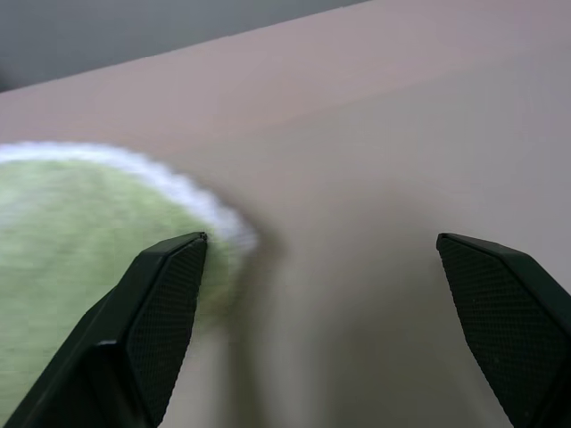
### how far away is the surface at (100, 305) from the camera in this shot
About 6.6 cm.

### distance from the surface at (500, 270) to the surface at (507, 317)?
The distance is about 1.0 cm.

### Check which of the surface at (290, 318) and the surface at (500, 270) is farther from the camera.
That would be the surface at (290, 318).

### Is distance camera to the surface at (153, 409) smaller than 10 cm? Write 1 for yes and 0 for no.
1

### So is the surface at (518, 337) further from the camera than 17 cm, would you say? Write 1 for yes and 0 for no.
0

